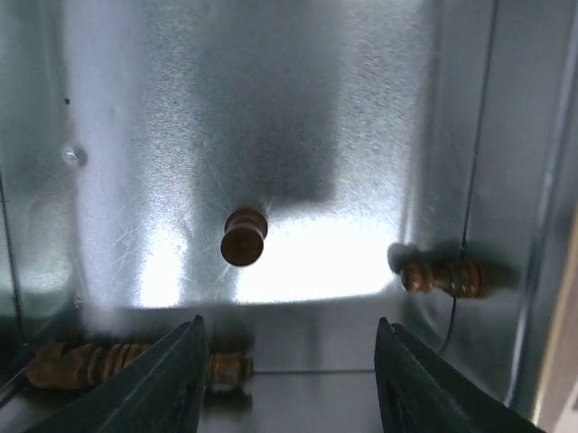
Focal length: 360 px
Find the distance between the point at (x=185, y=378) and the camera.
about 0.077 meters
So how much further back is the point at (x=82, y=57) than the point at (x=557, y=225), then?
about 0.026 meters
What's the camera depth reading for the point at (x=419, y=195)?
about 0.144 meters
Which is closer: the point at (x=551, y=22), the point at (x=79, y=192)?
the point at (x=551, y=22)
